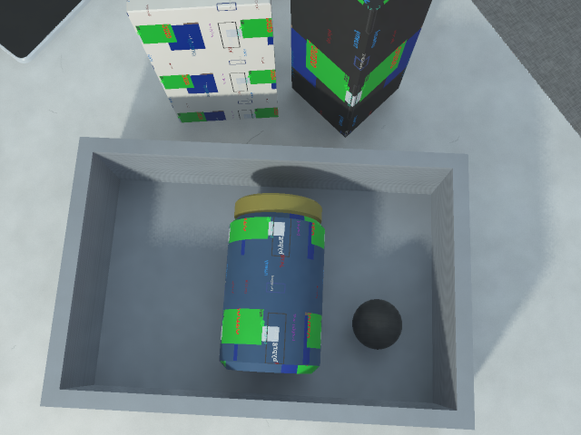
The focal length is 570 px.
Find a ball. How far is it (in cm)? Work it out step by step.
Position in the image: (377, 323)
Endpoints: (377, 299), (377, 349)
Apparent span = 349 - 299 = 50 px
Physical span ≈ 3.8 cm
Distance from the camera = focal length · physical span / apparent span = 570 · 3.8 / 50 = 43.3 cm
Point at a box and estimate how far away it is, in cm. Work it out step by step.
Position in the image: (211, 55)
Endpoints: (151, 61), (274, 54)
Apparent span = √((274 - 151)² + (61 - 54)²) = 123 px
Physical span ≈ 9.0 cm
Distance from the camera = focal length · physical span / apparent span = 570 · 9.0 / 123 = 41.7 cm
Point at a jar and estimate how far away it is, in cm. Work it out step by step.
Position in the image: (273, 285)
Endpoints: (269, 371), (276, 193)
Apparent span = √((276 - 269)² + (371 - 193)²) = 178 px
Physical span ≈ 13.0 cm
Distance from the camera = focal length · physical span / apparent span = 570 · 13.0 / 178 = 41.6 cm
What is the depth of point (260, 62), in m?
0.43
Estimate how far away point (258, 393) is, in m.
0.47
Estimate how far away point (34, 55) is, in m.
0.54
